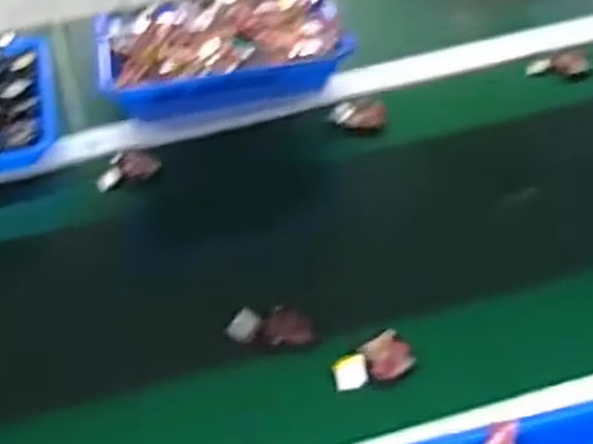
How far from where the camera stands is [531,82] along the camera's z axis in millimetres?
900

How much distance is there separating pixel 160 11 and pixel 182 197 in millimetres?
228

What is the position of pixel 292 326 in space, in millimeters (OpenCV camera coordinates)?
(-4, 81, 666)

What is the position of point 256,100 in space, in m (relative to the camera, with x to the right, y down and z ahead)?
(-0.040, -0.120, 0.822)

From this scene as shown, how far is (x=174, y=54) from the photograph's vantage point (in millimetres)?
813

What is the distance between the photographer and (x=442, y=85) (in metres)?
0.898

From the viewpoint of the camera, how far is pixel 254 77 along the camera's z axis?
31.54 inches

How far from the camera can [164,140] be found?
0.828 metres

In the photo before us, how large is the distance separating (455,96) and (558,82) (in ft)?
0.352

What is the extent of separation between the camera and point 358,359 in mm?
642

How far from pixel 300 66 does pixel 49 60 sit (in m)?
0.299

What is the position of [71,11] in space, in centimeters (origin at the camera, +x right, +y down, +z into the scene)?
(-9.2, -8.6, 33.3)

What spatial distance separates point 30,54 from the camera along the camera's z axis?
3.062 ft

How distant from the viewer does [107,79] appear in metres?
0.773

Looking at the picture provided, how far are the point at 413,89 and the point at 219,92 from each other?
216mm

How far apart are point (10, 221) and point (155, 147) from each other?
158 millimetres

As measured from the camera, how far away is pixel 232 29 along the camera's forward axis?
0.813 metres
